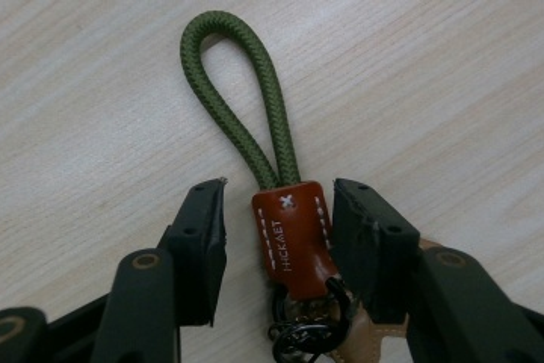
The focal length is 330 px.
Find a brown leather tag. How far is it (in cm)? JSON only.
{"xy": [293, 239], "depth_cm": 10.4}
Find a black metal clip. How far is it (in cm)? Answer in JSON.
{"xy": [304, 333], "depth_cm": 9.8}
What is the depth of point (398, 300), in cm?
7.2
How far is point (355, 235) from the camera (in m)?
0.079
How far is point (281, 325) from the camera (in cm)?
10.9
